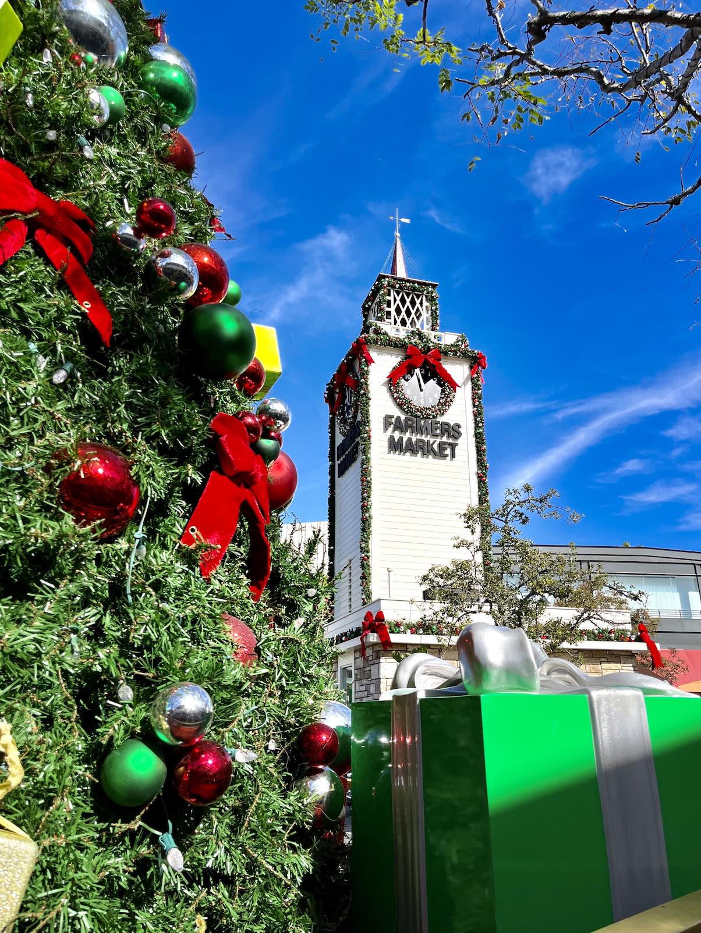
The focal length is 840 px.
Query: Taking the silver glass ornament @ <181, 714> as the closer one, how much farther is the red ribbon bow on tree @ <232, 502>? Roughly is fine.
Result: The red ribbon bow on tree @ <232, 502> sits 0.3m further back.
Query: Taking the point at <18, 92> as the closer one, how much farther is the point at <172, 303>? Roughly is fine.
Result: The point at <172, 303> sits 0.2m further back.
Query: Estimate the distance between the camera and the red glass ornament @ <100, 489>. Roughly is fine.
Result: 1.3m, roughly.
Query: So how far away from us is the green glass ornament @ <216, 341> in this picture? Roughly is fine.
Result: 1.6m, roughly.
Query: How far does the camera sit from the point at <137, 362>? Roughly is fine.
Result: Its depth is about 1.5m.
